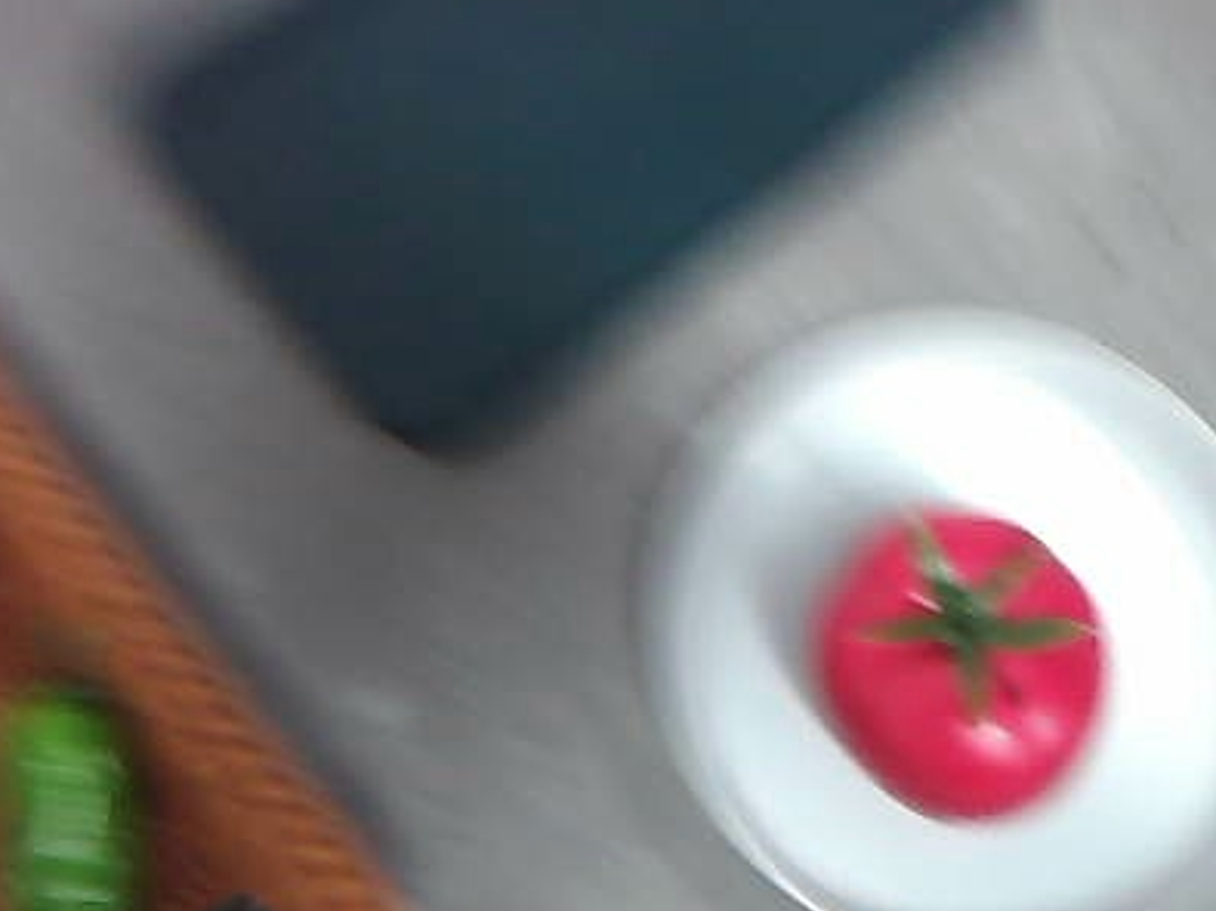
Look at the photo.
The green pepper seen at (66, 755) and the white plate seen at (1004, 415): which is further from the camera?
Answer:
the white plate
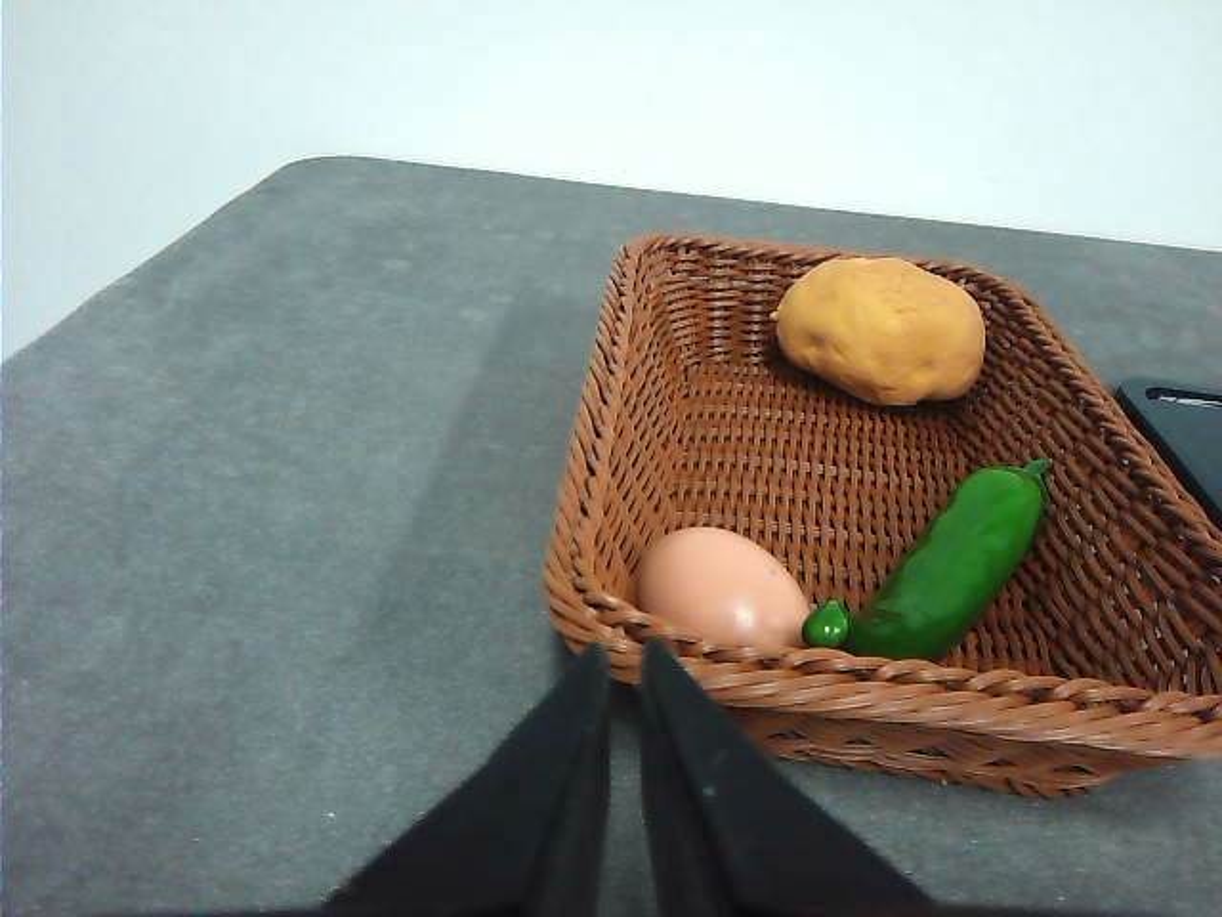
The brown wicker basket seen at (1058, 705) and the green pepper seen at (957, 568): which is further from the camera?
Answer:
the green pepper
